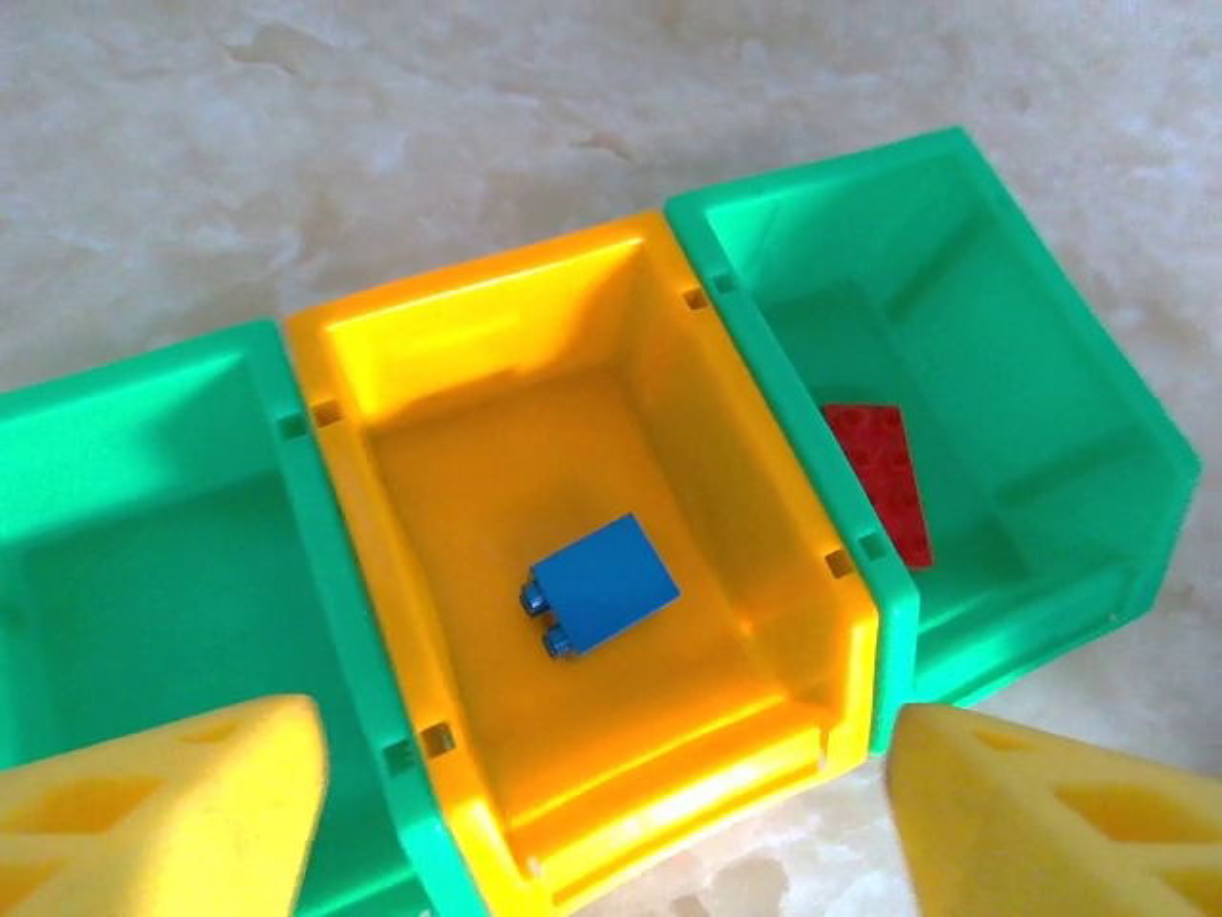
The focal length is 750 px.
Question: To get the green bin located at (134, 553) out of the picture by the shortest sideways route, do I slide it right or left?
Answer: left

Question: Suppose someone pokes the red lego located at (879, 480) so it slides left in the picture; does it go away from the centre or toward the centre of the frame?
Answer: toward the centre

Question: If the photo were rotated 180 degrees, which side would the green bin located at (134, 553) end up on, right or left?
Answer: right

